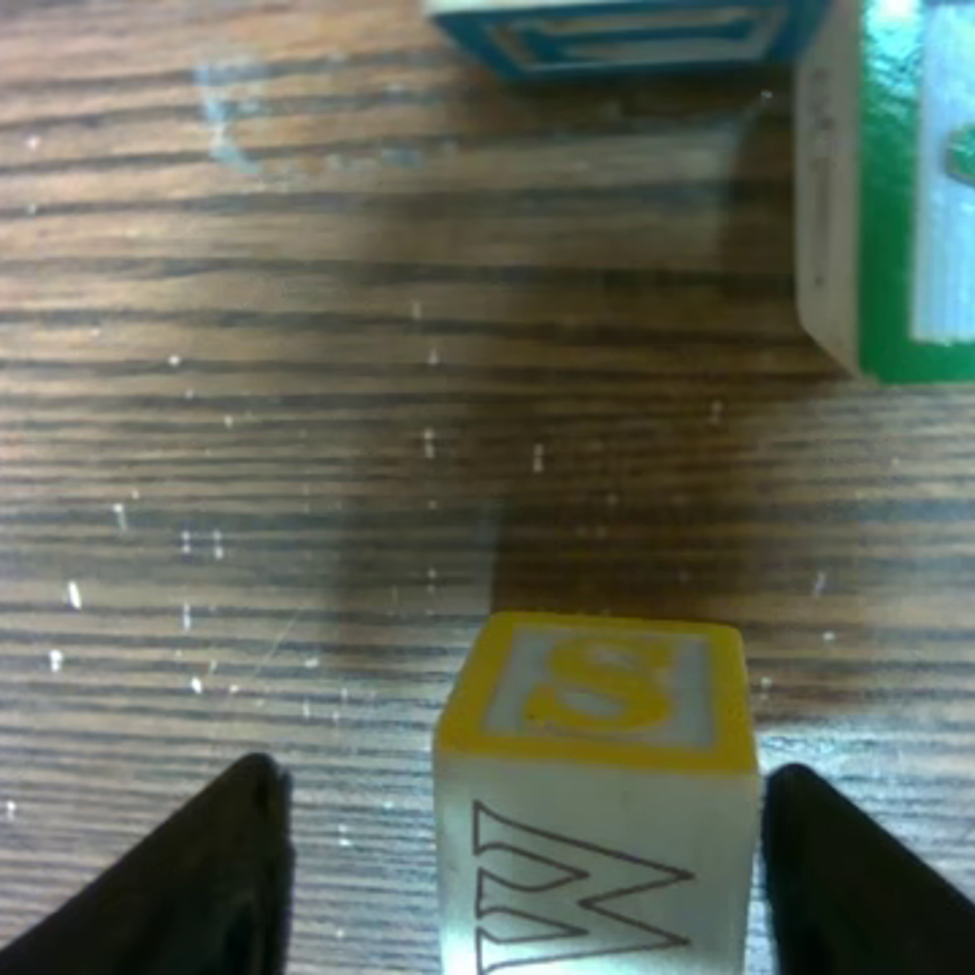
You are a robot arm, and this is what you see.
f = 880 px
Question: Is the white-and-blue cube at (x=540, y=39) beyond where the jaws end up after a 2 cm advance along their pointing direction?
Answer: no

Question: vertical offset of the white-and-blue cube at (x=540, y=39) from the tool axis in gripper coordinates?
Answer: up: 7.4 cm

